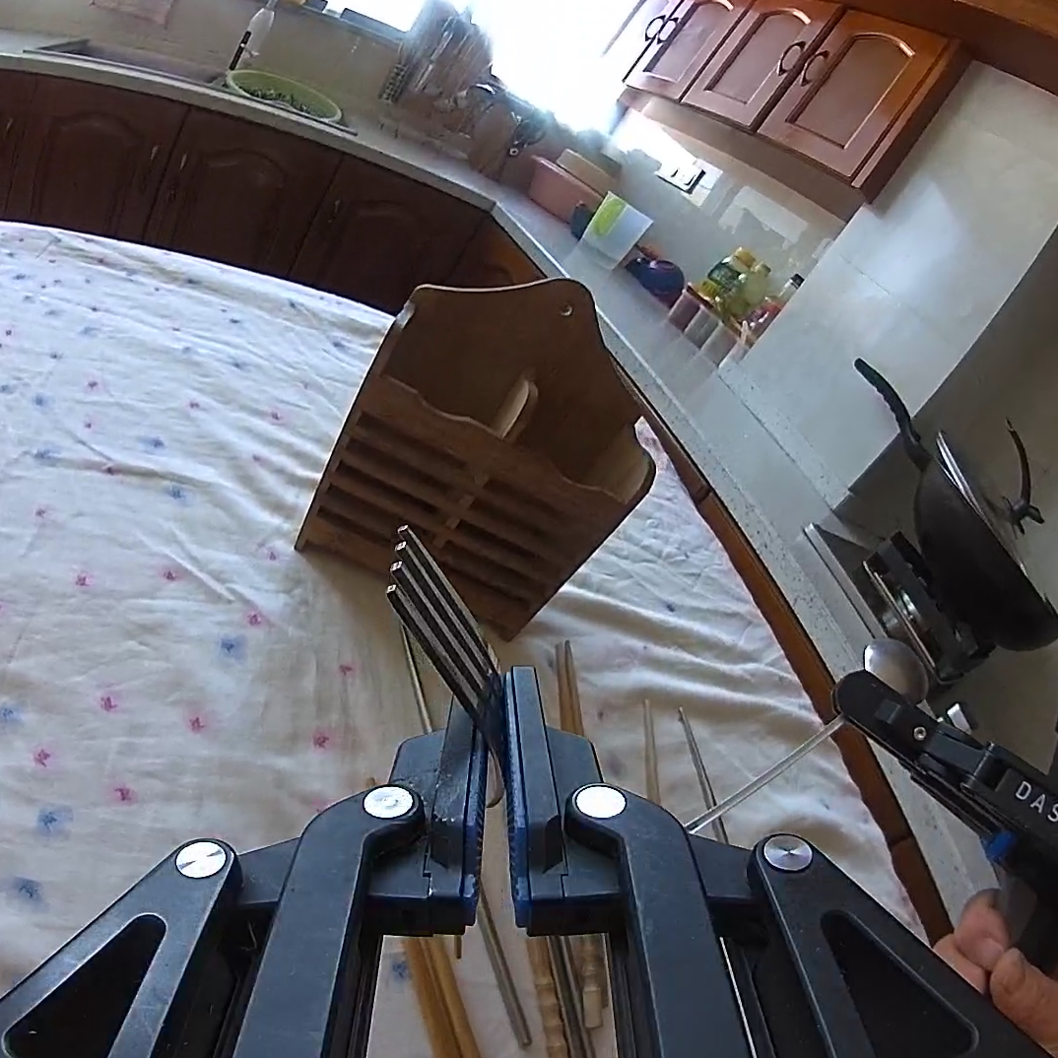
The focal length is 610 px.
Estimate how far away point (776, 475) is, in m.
0.770
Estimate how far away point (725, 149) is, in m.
1.316
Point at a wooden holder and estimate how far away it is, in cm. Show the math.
Position in the image: (489, 466)
Edge pixels: (362, 383), (638, 503)
Span in pixels = √((638 − 362)² + (503 − 383)²) = 301 px
True span ≈ 14.3 cm
Depth = focal length × true span ÷ span in pixels = 610 × 14.3 ÷ 301 = 29.0 cm
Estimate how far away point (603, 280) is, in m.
1.124
